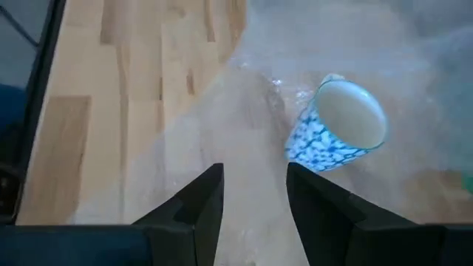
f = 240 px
How much does the wrist need to advance for the fingertips to be even with the mug at (336,129)? -> 0.137 m.
can u tell if the mug at (336,129) is left or right of gripper -> Right.
